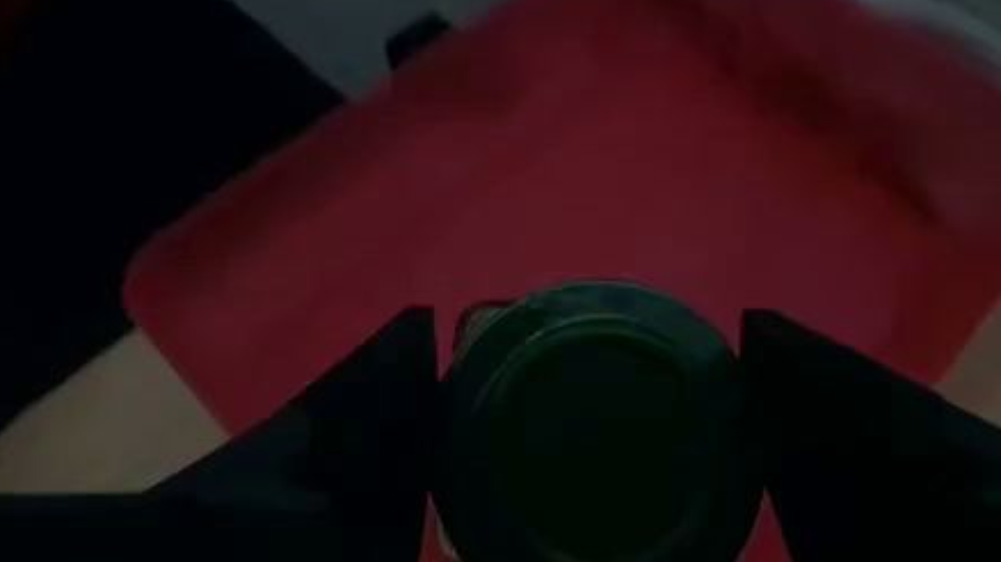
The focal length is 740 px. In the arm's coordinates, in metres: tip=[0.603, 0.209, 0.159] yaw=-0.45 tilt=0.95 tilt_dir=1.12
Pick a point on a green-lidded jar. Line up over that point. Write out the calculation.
Green-lidded jar: pixel (593, 412)
Where the gripper would land: (601, 338)
Error right in the image ≈ -0.003 m
Error up in the image ≈ -0.015 m
Image right, in the arm's axes = (cos(yaw), sin(yaw)) = (cos(-0.45), sin(-0.45)) = (0.900, -0.435)
Image up, in the arm's axes = (-sin(yaw), cos(yaw)) = (0.435, 0.900)
Move = error right × image right + error up × image up = -0.003 × (0.900, -0.435) + (-0.015) × (0.435, 0.900) = (-0.009, -0.012) m
Target = tip + move = (0.603, 0.209) + (-0.009, -0.012) = (0.594, 0.197) m
Length of the move = √((-0.009)² + (-0.012)²) = 0.015 m
Lined up to begin with (within 0.02 m)? 0.015 < 0.02, so yes
